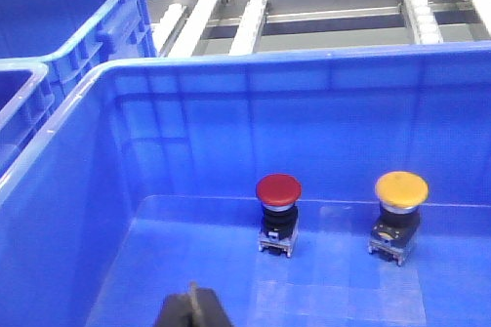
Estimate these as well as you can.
Grasp planning: width of the red button at column 276, row 188 in inches? Tell me briefly. Answer: Roughly 1.4 in.
How far is the red button at column 276, row 188 from where the picture was taken in inches? Answer in a sentence. Answer: It's about 16.2 in away.
In terms of depth, which comes first from the camera: the blue box at column 127, row 203 or the yellow button at column 400, row 188? Tell me briefly. Answer: The yellow button, by the look of it.
